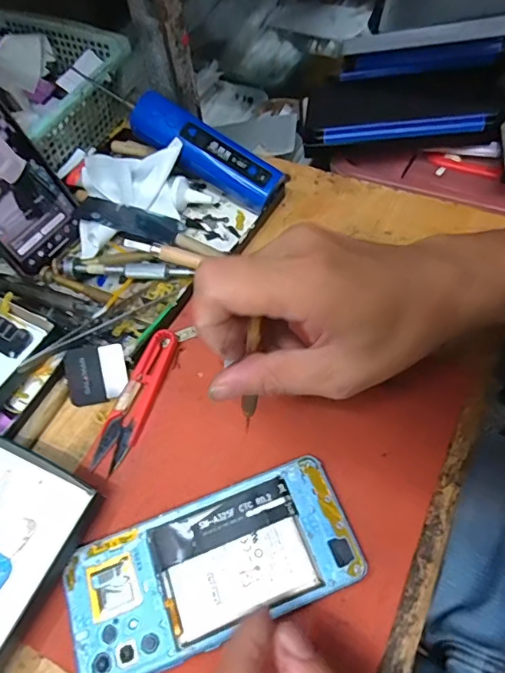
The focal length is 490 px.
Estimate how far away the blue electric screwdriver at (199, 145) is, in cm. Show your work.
Opposite edges: (130, 107), (271, 198)
True size across the line of sight ≈ 13.5 cm
Apparent size = √((271 - 130)² + (198 - 107)²) = 168 px
Depth = focal length · true size / apparent size = 490 · 13.5 / 168 = 39.4 cm
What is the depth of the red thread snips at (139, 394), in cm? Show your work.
Opposite edges: (164, 329), (93, 471)
True size across the line of sight ≈ 10.4 cm
Apparent size = √((164 - 93)² + (471 - 329)²) = 159 px
Depth = focal length · true size / apparent size = 490 · 10.4 / 159 = 32.1 cm
